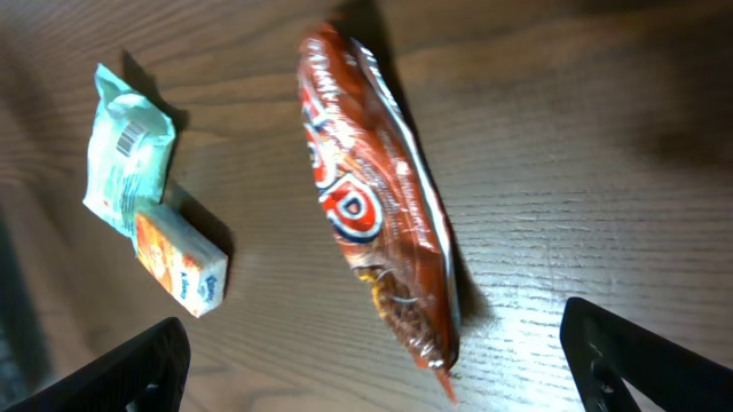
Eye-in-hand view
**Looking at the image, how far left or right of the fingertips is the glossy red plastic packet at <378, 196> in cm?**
0.6cm right

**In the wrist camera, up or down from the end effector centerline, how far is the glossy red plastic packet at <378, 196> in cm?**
0.6cm up

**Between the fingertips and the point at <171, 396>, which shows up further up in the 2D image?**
the fingertips

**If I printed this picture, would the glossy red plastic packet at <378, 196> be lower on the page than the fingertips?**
no

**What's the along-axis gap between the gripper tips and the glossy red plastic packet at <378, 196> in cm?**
around 8.1cm

